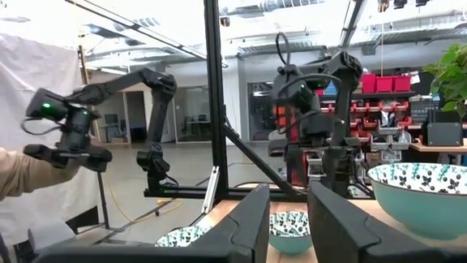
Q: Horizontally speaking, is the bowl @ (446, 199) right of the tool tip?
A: yes
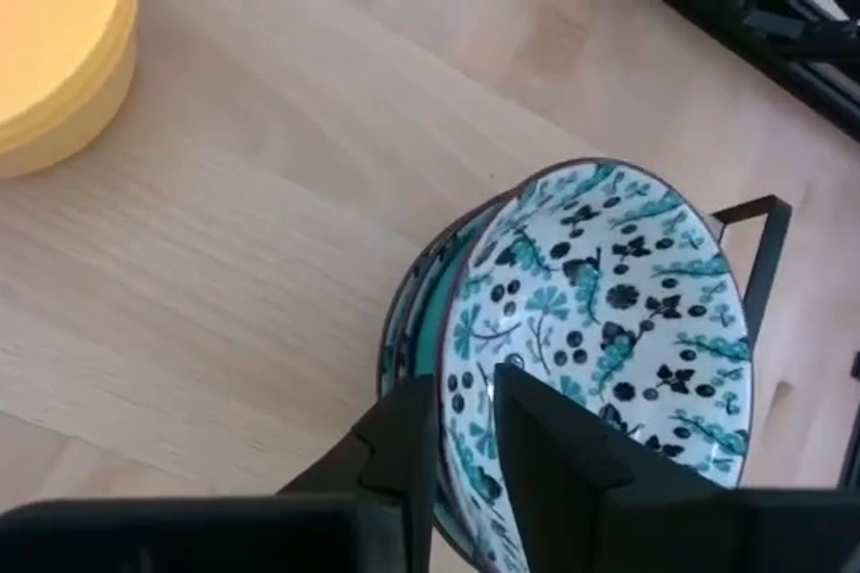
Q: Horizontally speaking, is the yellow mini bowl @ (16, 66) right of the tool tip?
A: no
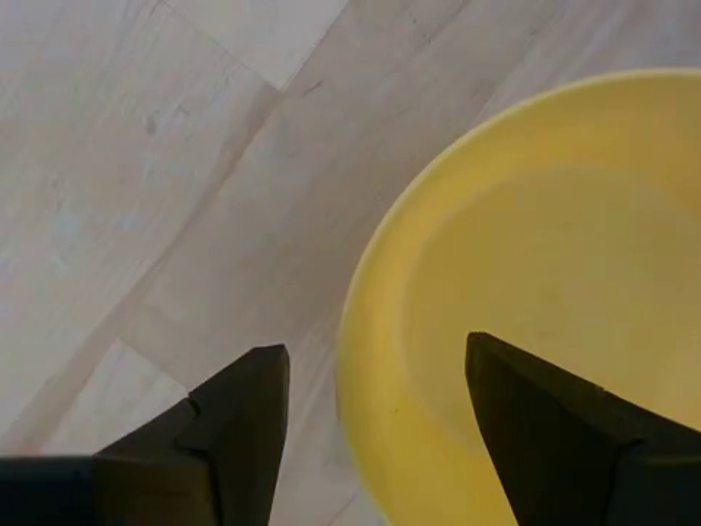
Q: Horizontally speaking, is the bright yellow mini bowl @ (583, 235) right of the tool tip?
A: yes
